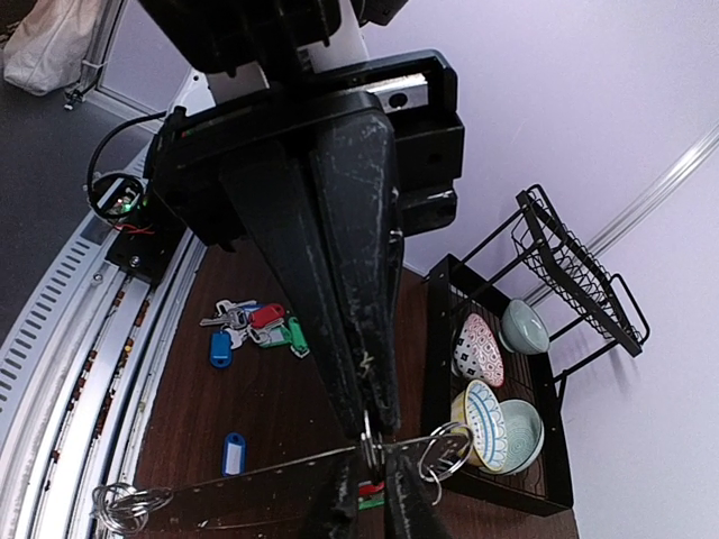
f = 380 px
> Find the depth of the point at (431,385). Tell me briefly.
Roughly 48.3 centimetres from the viewpoint.
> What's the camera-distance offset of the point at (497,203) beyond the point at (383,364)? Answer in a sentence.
It's 60.0 centimetres farther away.
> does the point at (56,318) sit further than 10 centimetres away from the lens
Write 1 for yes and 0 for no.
1
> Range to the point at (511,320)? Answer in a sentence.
That's 65.6 centimetres.
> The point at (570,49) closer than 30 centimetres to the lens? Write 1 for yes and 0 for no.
0
